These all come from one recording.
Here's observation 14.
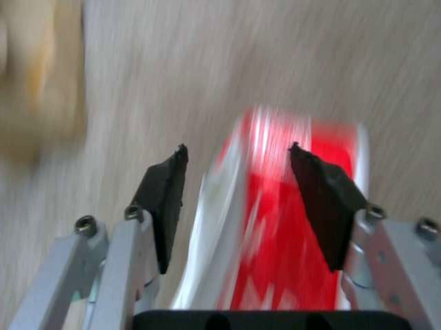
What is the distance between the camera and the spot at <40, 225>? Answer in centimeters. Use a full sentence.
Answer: From the look of it, the spot at <40, 225> is 17.7 cm from the camera.
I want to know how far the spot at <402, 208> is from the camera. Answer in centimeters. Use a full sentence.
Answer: The range from the camera to the spot at <402, 208> is 12.3 cm.
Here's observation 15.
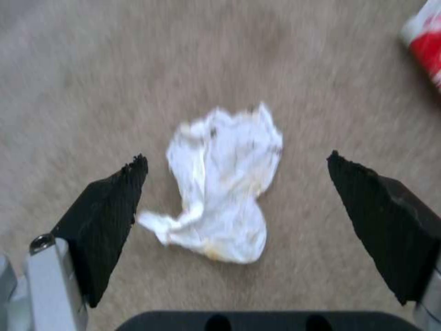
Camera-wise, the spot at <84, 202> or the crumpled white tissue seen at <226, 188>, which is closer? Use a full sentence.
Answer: From the camera's viewpoint, the closer of the spot at <84, 202> and the crumpled white tissue seen at <226, 188> is the spot at <84, 202>.
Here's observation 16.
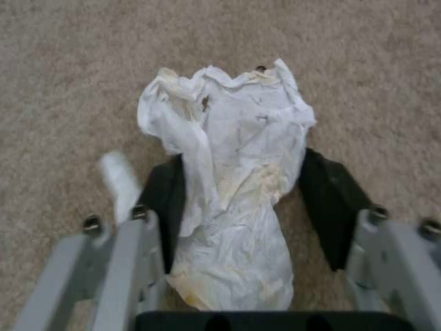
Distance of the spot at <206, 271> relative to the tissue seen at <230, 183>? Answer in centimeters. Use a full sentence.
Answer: The tissue seen at <230, 183> and the spot at <206, 271> sit about 3.4 cm from each other.
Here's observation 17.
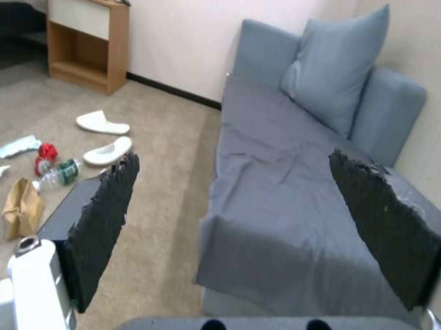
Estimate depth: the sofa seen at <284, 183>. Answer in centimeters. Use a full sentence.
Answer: Looking through the camera, the sofa seen at <284, 183> is about 65.7 cm away.
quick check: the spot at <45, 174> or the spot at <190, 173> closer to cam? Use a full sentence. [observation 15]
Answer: Measured from the camera, the closer of the spot at <45, 174> and the spot at <190, 173> is the spot at <190, 173>.
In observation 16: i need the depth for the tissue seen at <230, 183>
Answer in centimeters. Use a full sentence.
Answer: The distance between the lens and the tissue seen at <230, 183> is 11.6 cm.
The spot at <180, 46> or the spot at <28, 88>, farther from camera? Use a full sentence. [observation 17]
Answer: For the spot at <180, 46> versus the spot at <28, 88>, the deeper object is the spot at <180, 46>.
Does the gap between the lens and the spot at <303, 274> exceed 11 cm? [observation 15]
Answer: yes
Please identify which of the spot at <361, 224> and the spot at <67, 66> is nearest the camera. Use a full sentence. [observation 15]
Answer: Of the spot at <67, 66> and the spot at <361, 224>, the one nearer the lens is the spot at <361, 224>.
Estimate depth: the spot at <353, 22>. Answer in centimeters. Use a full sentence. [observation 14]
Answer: The camera depth at the spot at <353, 22> is 15.2 cm.
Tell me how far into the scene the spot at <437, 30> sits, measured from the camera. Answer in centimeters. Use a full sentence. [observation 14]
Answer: The photo places the spot at <437, 30> at a depth of 13.8 cm.
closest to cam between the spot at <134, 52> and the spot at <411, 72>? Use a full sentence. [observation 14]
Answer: Of the spot at <134, 52> and the spot at <411, 72>, the camera is closer to the spot at <411, 72>.
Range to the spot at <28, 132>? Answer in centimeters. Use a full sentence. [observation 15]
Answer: The distance from the camera to the spot at <28, 132> is 24.1 cm.
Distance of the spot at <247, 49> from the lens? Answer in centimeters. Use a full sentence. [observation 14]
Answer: In camera coordinates, the spot at <247, 49> has a depth of 16.6 cm.
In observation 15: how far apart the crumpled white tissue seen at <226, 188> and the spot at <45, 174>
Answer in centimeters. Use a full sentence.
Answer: As the crow flies, the crumpled white tissue seen at <226, 188> to the spot at <45, 174> is 18.2 cm.
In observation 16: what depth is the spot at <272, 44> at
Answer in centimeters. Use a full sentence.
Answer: The spot at <272, 44> is at a depth of 15.3 cm.
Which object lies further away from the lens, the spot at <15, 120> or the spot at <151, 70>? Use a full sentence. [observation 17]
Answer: Comparing how far the spot at <15, 120> and the spot at <151, 70> are from the camera, the farther is the spot at <151, 70>.
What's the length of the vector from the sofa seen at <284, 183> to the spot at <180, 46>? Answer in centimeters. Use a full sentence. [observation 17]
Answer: The real-world distance between the sofa seen at <284, 183> and the spot at <180, 46> is approximately 147.2 cm.
